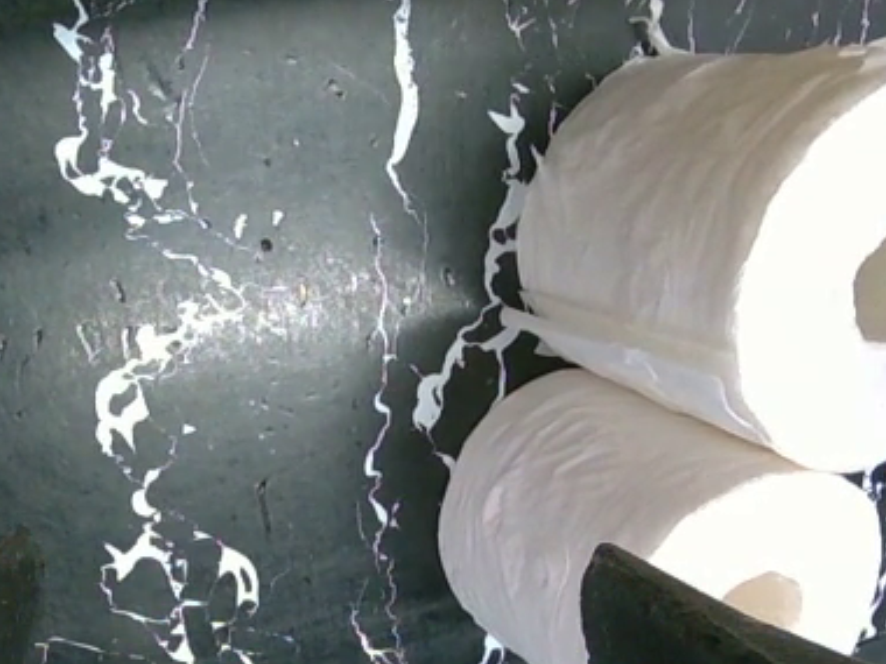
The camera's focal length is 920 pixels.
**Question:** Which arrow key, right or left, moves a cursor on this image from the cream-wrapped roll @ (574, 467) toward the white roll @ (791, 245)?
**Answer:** right

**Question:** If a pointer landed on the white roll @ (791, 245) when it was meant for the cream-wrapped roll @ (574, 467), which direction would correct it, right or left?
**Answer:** left

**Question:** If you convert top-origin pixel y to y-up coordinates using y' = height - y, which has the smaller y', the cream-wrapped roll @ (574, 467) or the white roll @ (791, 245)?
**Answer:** the cream-wrapped roll

